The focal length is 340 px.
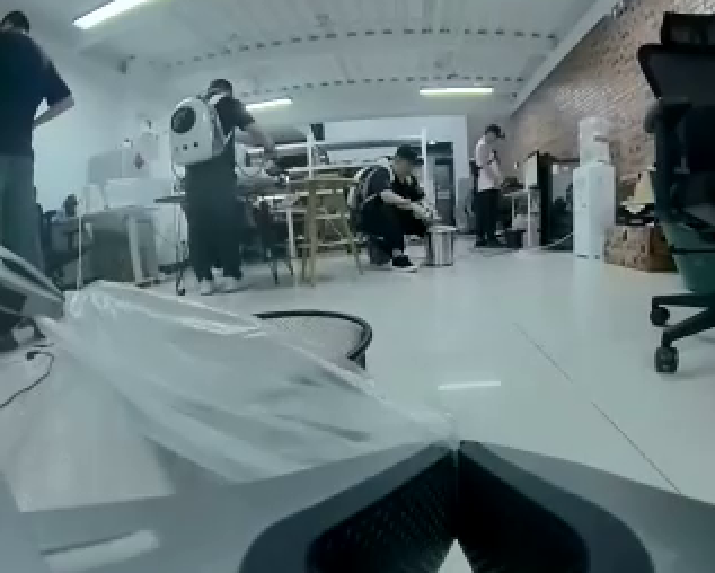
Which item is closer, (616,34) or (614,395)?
(614,395)

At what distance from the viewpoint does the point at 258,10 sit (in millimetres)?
3349

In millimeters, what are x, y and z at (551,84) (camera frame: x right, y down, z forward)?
(2432, -2772, 3642)

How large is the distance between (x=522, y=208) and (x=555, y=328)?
12.399ft

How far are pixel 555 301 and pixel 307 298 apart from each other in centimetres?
128.5

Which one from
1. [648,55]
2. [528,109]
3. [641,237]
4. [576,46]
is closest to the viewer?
[648,55]

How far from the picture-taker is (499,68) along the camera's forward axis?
455.6cm

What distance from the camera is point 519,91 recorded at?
4899 mm

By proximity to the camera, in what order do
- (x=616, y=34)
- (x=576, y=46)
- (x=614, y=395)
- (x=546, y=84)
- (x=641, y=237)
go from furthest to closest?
(x=546, y=84) > (x=576, y=46) > (x=616, y=34) > (x=641, y=237) > (x=614, y=395)

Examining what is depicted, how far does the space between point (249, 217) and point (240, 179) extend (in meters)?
2.247

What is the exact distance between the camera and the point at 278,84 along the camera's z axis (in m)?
5.408

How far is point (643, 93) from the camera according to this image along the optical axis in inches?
73.46

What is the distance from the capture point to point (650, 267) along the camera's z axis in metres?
1.641

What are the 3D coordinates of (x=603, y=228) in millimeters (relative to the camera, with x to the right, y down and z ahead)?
(2060, -509, 2374)

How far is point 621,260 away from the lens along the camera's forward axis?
195.7 cm

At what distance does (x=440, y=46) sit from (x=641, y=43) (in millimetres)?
2689

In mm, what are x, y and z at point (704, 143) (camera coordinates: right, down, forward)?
(971, -437, 608)

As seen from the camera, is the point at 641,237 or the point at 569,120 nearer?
the point at 641,237

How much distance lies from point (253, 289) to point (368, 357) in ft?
5.423

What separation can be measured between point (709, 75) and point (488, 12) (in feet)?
11.900

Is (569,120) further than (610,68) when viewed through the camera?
Yes

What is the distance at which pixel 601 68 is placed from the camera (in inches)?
95.21

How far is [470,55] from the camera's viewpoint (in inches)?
165.80
